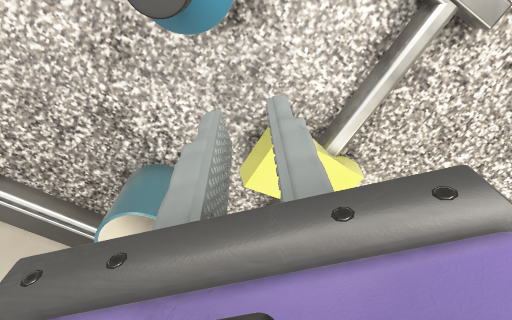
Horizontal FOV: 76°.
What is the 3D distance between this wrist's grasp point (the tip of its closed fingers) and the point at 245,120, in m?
0.237

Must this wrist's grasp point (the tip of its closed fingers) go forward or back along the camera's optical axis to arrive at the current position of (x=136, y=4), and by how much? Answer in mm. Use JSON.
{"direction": "back", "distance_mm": 31}

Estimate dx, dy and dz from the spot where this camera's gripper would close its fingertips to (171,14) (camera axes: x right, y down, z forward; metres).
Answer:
(-0.036, -0.049, -0.029)

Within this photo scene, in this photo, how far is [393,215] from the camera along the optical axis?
6.5 centimetres

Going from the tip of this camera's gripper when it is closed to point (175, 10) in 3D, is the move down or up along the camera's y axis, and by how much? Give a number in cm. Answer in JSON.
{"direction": "up", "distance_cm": 5.0}

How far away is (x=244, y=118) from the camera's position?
0.418 m

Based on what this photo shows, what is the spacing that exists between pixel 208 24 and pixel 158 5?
72 millimetres

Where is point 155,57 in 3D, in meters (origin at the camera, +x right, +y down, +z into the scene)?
(-0.116, -0.118, 0.379)

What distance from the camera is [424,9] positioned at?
1.148 feet

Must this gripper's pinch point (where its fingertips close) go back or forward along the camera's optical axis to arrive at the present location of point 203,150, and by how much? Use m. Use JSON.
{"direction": "back", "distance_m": 0.047}

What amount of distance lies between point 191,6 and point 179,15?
0.034 feet

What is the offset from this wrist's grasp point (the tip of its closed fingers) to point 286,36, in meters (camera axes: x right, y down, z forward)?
(0.039, -0.119, 0.187)

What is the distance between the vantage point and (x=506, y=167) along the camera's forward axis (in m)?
0.464

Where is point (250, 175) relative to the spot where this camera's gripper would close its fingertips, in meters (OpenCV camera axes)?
(-0.002, 0.039, 0.204)

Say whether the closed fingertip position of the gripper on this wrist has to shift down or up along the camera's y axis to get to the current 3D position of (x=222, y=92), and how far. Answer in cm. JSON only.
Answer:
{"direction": "up", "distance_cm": 6.2}

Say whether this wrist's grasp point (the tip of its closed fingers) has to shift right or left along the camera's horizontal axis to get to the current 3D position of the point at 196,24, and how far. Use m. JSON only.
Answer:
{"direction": "left", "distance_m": 0.034}

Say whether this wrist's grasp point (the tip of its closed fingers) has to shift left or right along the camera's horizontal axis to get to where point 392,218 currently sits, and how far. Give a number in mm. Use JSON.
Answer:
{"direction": "right", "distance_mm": 31}

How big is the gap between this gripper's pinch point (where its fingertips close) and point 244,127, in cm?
24.1

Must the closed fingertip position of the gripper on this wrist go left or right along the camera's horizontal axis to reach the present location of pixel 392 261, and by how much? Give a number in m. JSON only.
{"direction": "right", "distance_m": 0.027}
